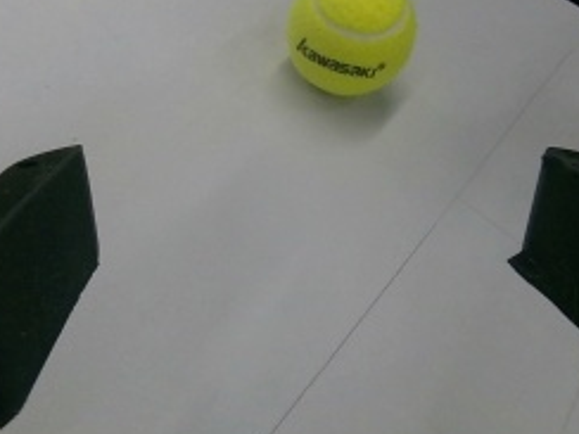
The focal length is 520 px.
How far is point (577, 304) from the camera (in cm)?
8.7
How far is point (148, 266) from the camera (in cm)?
21.5
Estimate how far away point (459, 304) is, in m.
0.24
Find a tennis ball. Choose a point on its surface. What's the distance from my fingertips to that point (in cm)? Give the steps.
Where the fingertips would meet: at (300, 196), depth ≈ 10.8 cm
Tennis ball: at (352, 20), depth ≈ 24.4 cm
Forward = object depth − fingertip depth = 24.4 − 10.8 = 13.6 cm
Right of the fingertips ≈ 3.1 cm
Down from the fingertips ≈ -9.0 cm
Total distance = √(forward² + right² + down²) = √(13.6² + 3.1² + (-9.0)²) = 16.6 cm
